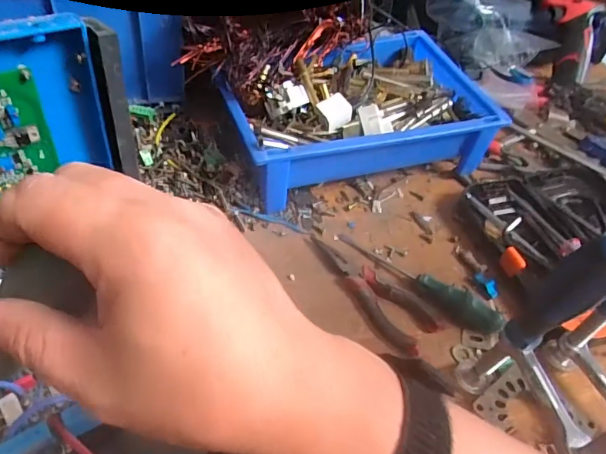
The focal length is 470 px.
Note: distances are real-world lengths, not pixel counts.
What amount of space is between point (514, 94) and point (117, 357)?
2.402ft

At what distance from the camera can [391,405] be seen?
0.167 m

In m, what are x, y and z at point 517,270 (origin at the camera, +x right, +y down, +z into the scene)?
(0.216, 0.044, 0.479)

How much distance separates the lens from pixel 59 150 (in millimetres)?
365

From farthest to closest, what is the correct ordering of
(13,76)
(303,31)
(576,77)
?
(576,77)
(303,31)
(13,76)

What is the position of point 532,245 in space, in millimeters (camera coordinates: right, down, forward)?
(255, 20, 528)

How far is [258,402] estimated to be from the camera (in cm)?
14.1

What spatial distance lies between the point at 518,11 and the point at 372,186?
0.453 meters

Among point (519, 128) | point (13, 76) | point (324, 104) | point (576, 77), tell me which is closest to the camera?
point (13, 76)

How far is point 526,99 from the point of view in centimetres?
70.4

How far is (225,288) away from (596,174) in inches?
24.26

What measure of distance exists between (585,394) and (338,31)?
1.579 feet

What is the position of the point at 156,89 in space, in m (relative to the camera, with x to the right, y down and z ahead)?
(-0.194, -0.182, 0.611)

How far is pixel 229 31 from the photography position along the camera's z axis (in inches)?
20.98

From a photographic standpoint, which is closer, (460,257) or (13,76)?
(13,76)

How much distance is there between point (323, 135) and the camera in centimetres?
50.8

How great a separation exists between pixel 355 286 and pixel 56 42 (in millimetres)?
326

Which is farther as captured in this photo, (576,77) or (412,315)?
(576,77)

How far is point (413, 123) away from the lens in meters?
0.550

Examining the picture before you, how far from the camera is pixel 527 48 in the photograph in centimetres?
81.8

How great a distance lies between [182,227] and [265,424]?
0.066 meters

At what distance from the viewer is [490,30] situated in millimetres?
774

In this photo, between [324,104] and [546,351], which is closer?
[546,351]
